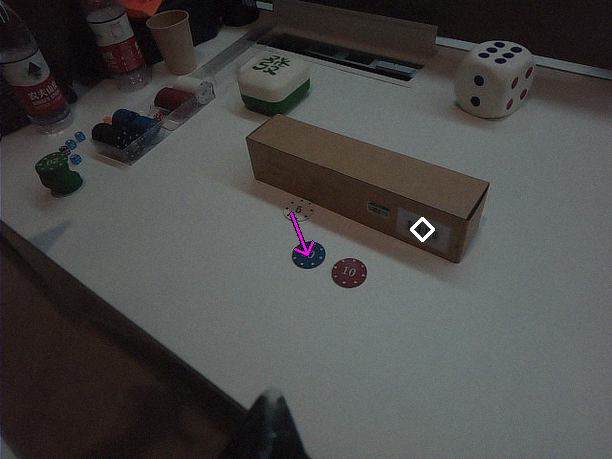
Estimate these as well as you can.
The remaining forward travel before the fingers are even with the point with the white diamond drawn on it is 33.8 cm.
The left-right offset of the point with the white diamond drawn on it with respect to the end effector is 12.1 cm right.
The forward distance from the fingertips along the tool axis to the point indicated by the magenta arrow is 34.5 cm.
